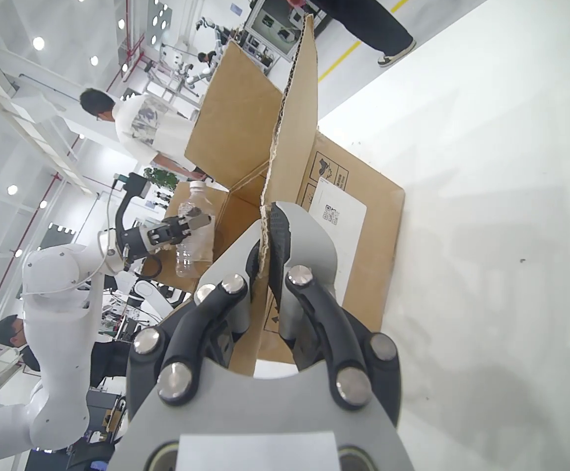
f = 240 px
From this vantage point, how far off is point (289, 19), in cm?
Approx. 289.3 centimetres.

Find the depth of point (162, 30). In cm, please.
Approx. 554.9 centimetres.

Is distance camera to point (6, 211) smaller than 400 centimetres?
No.

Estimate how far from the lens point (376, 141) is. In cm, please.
Approx. 40.5 centimetres.

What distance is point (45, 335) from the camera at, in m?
Approx. 0.354 metres.

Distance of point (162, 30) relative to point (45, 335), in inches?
Approx. 322.7 inches.

